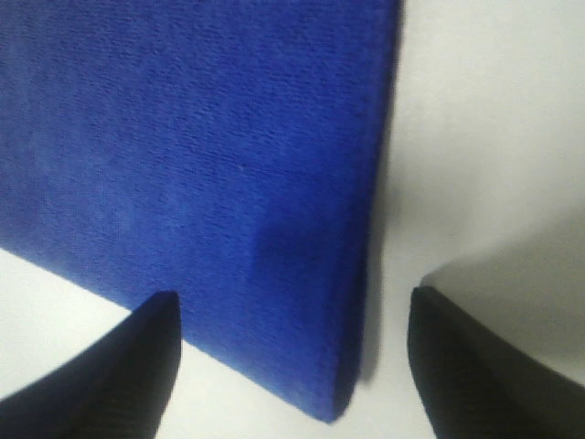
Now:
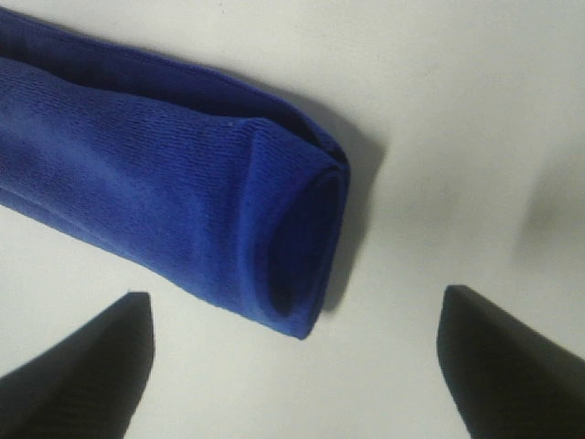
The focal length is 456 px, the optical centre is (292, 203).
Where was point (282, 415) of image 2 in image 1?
[264, 423]
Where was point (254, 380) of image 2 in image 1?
[226, 382]
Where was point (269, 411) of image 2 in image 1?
[248, 417]
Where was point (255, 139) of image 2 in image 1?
moved
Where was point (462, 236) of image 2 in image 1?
[487, 192]
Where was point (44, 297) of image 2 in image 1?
out of view
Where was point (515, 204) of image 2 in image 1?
[577, 136]
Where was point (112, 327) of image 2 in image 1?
on the gripper
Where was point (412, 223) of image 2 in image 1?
[410, 176]
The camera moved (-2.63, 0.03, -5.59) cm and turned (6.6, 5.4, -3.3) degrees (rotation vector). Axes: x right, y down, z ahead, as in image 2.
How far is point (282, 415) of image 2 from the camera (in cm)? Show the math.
Same point in image 1: (264, 423)
Lens distortion: small
Corrected for the turn = (264, 423) rotated by (-6.6, -5.4, 3.3) degrees = (202, 492)
Parallax in x = 202 - 282 = -80 px
Pixels from centre = 202 - 292 = -90 px
Depth = (focal length * move right - pixels from centre * move ahead) / parallax = (456 * (-2.63) - (-90) * (-5.59)) / (-80) = (-1199.28 - 503.1) / (-80) = -1702.38 / (-80) = 21.3 cm
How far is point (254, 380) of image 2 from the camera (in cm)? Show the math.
Same point in image 1: (226, 382)
Lens distortion: small
Corrected for the turn = (226, 382) rotated by (-6.6, -5.4, 3.3) degrees = (164, 444)
Parallax in x = 164 - 254 = -90 px
Pixels from centre = 164 - 292 = -128 px
Depth = (focal length * move right - pixels from centre * move ahead) / parallax = (456 * (-2.63) - (-128) * (-5.59)) / (-90) = (-1199.28 - 715.52) / (-90) = -1914.8 / (-90) = 21.3 cm
